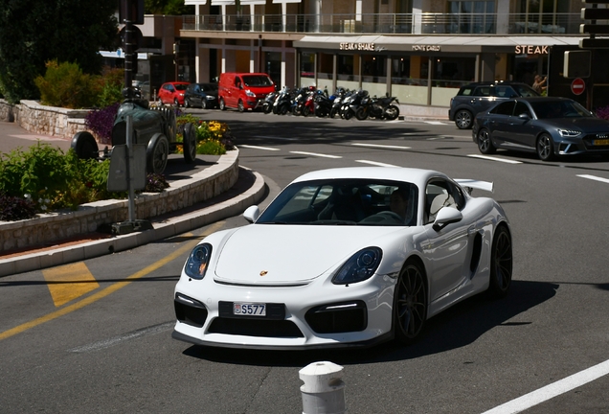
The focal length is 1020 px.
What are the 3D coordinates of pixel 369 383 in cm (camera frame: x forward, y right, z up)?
(652, 41, -113)

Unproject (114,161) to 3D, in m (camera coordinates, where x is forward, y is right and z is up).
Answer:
(12.29, -2.30, 0.55)

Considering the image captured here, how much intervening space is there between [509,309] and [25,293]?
4.63 metres

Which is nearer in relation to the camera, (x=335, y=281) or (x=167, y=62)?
(x=335, y=281)

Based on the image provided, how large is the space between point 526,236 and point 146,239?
4.84 meters

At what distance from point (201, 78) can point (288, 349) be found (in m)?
73.5

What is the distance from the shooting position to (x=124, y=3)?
59.6 feet

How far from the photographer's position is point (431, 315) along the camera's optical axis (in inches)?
307

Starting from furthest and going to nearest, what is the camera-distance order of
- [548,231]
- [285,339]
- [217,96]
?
[217,96] > [548,231] > [285,339]

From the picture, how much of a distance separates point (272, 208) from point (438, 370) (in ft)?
7.67

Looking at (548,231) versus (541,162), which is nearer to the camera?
(548,231)

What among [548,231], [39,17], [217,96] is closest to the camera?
[548,231]

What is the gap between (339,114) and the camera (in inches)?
1773

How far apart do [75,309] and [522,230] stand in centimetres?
663

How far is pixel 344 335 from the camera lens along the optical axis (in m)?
6.93

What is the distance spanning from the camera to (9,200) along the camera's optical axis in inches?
461

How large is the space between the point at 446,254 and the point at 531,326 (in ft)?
2.91

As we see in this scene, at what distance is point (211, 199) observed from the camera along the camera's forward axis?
16328mm

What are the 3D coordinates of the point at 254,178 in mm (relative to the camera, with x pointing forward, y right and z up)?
(19672, -972, 546)

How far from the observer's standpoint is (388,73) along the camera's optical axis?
176 ft

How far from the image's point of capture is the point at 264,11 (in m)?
70.9

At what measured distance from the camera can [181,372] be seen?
688cm

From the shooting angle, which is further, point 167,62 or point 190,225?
point 167,62
